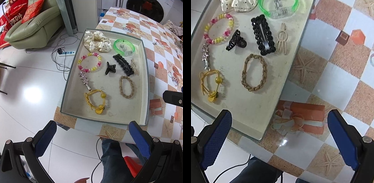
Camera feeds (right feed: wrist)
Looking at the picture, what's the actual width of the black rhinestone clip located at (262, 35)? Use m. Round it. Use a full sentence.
The real-world width of the black rhinestone clip located at (262, 35) is close to 0.03 m.
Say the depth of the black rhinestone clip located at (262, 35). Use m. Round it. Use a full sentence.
The black rhinestone clip located at (262, 35) appears at a camera distance of 0.23 m.
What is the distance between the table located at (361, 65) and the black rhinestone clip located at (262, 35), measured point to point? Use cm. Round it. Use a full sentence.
The distance of the table located at (361, 65) from the black rhinestone clip located at (262, 35) is about 18 cm.
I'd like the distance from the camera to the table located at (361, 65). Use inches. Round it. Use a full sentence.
The table located at (361, 65) sits 9 in from the camera.
